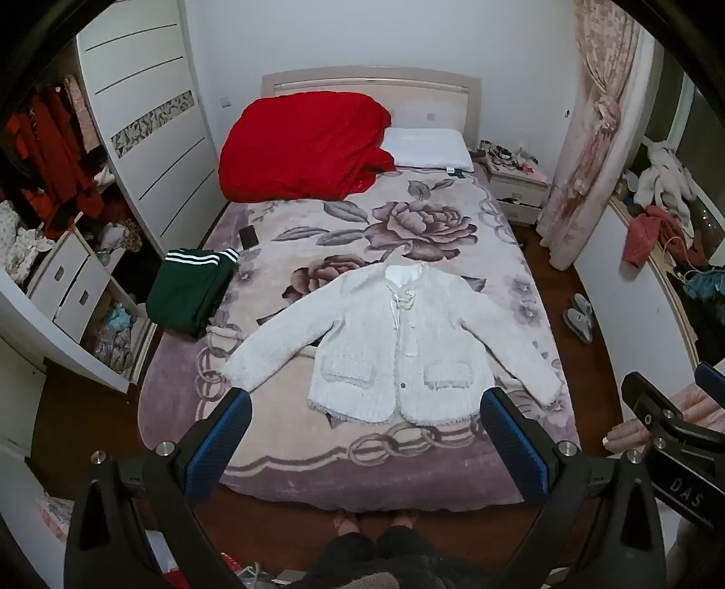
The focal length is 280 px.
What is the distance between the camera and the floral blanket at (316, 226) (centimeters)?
~113.5 centimeters
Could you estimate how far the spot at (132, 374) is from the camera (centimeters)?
~115.8 centimeters
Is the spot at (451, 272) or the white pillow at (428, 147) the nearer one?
the spot at (451, 272)
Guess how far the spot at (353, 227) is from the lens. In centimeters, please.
~113.1 centimeters
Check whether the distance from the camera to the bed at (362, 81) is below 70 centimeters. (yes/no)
no
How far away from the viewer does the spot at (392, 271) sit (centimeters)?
~94.3 centimeters
